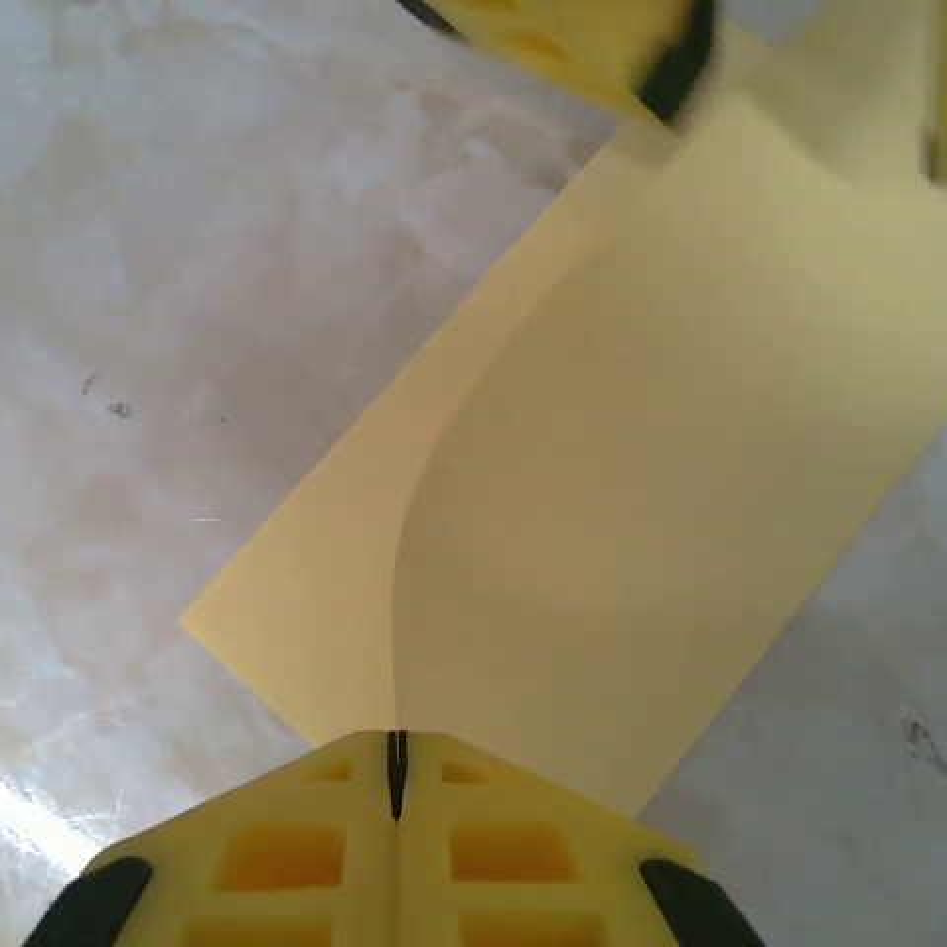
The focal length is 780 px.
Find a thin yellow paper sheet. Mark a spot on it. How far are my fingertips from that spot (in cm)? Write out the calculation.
Where the fingertips would meet: pixel (400, 775), depth ≈ 9.3 cm
Thin yellow paper sheet: pixel (545, 557), depth ≈ 16.2 cm
Forward = object depth − fingertip depth = 16.2 − 9.3 = 6.9 cm
Right of the fingertips ≈ 3.1 cm
Down from the fingertips ≈ -2.0 cm
Straight-line distance = √(forward² + right² + down²) = √(6.9² + 3.1² + (-2.0)²) = 7.8 cm
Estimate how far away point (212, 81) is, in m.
0.186
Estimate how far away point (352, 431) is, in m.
0.168
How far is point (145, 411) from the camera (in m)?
0.171
